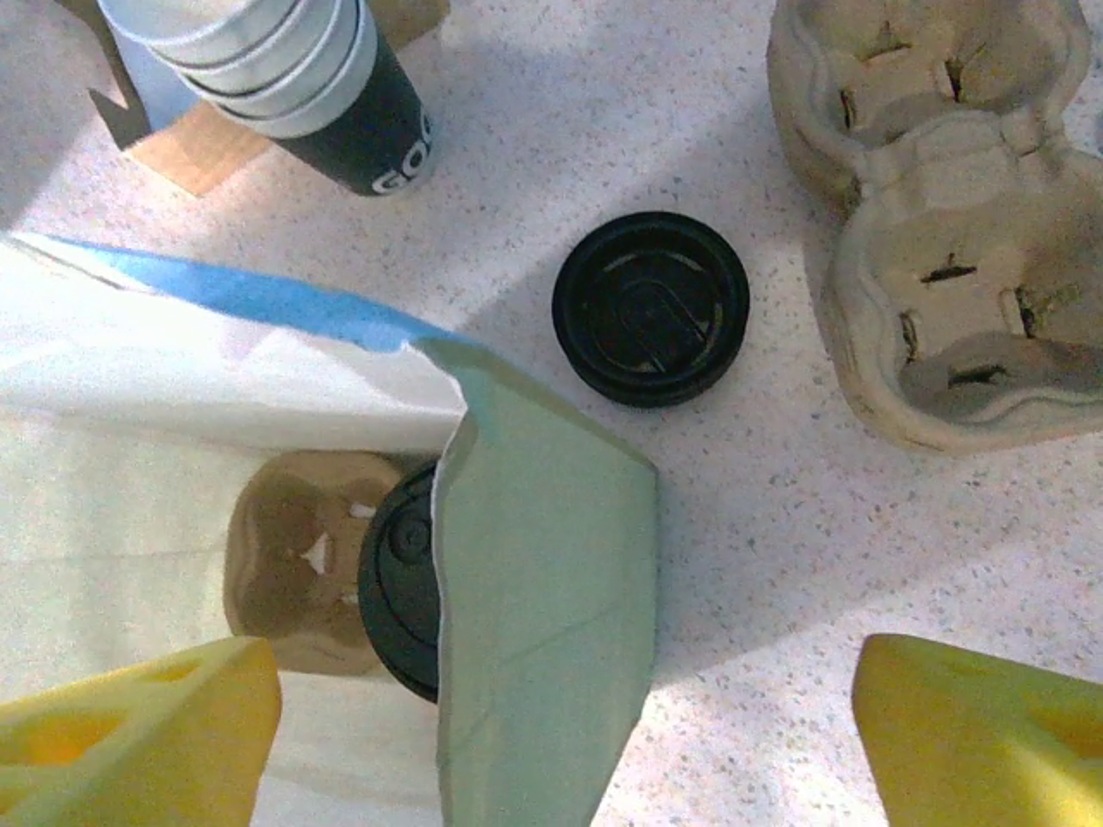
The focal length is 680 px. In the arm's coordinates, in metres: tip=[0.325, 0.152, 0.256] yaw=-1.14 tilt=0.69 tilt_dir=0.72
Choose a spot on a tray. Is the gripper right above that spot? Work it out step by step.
Tray: at (940, 224)
Going straight down, the gripper lands at: (678, 587)
Error right in the picture: about 0.112 m
Error up in the picture: about 0.140 m
Picture right, in the arm's axes = (cos(yaw), sin(yaw)) = (cos(-1.14), sin(-1.14)) = (0.418, -0.909)
Picture up, in the arm's axes = (-sin(yaw), cos(yaw)) = (0.909, 0.418)
Move = error right * picture right + error up * picture up = 0.112 * (0.418, -0.909) + 0.140 * (0.909, 0.418) = (0.174, -0.043) m
Target = tip + move = (0.325, 0.152) + (0.174, -0.043) = (0.499, 0.109) m
Length of the move = sqrt(0.174^2 + (-0.043)^2) = 0.179 m
Lined up (within 0.02 m)? 0.179 >= 0.02, so no
